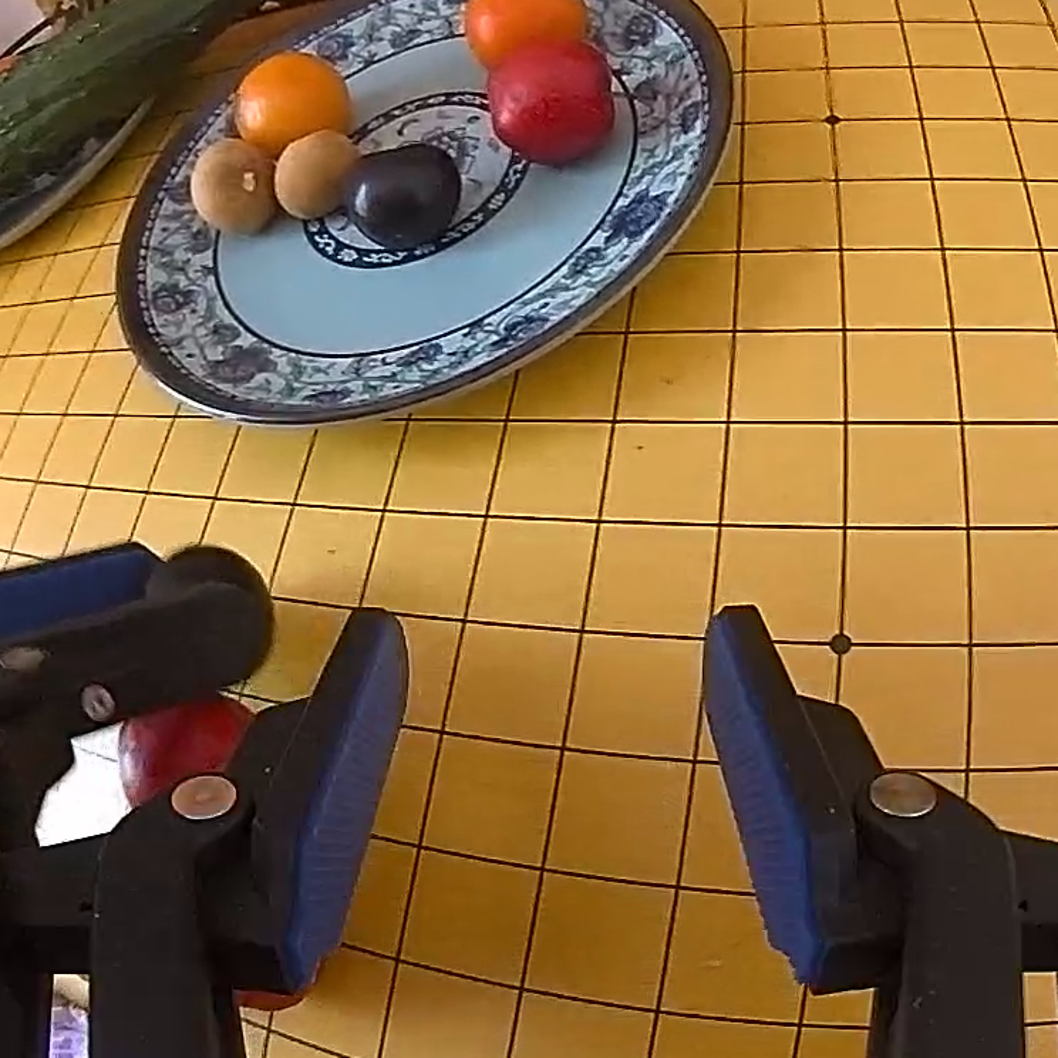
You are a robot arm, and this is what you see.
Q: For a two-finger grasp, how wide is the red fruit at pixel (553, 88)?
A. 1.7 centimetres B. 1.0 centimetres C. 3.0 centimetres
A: C.
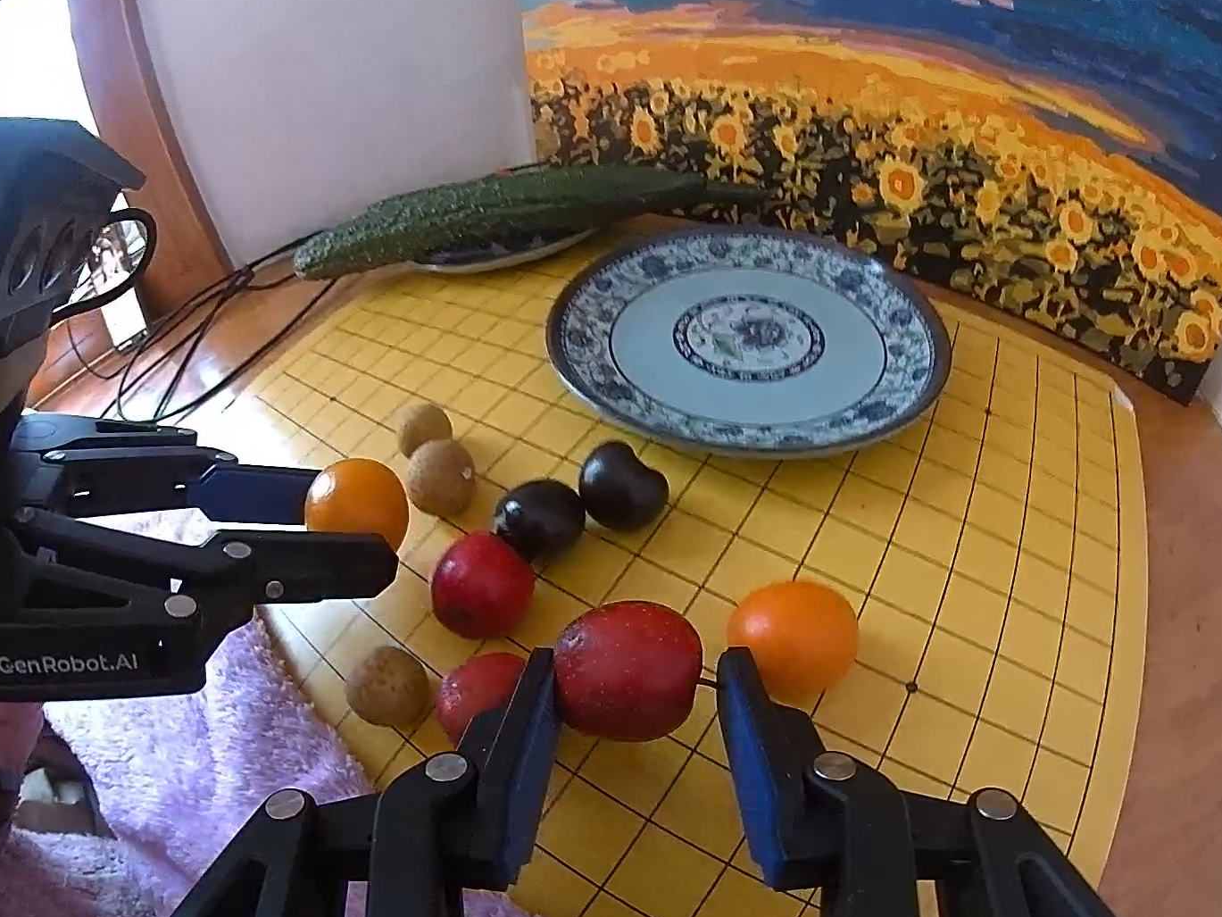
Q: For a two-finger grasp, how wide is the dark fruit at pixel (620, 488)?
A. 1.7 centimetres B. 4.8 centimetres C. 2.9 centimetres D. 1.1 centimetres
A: C.
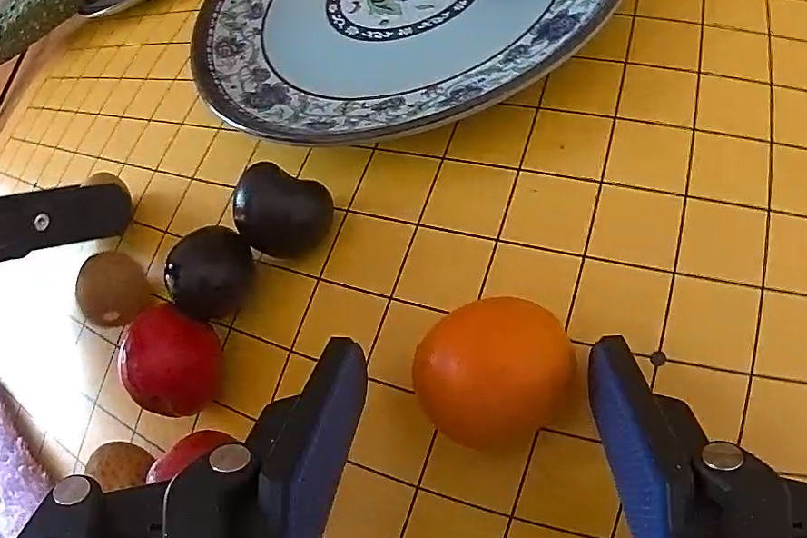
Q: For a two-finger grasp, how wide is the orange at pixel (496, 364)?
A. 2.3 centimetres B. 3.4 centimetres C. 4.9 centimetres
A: B.
